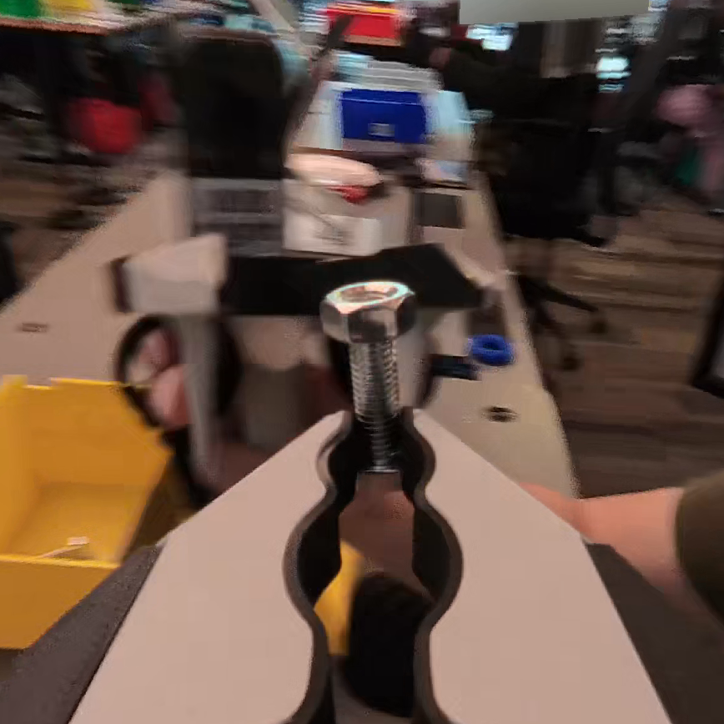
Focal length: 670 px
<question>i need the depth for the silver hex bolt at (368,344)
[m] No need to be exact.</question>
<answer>~0.13 m</answer>
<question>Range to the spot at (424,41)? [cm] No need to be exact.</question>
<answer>~256 cm</answer>
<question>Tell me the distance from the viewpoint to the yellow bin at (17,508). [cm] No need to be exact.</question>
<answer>~56 cm</answer>
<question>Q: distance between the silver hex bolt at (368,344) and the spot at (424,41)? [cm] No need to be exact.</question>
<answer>~267 cm</answer>
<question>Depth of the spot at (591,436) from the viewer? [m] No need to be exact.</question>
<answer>~2.06 m</answer>
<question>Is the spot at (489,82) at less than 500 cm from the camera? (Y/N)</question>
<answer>Y</answer>
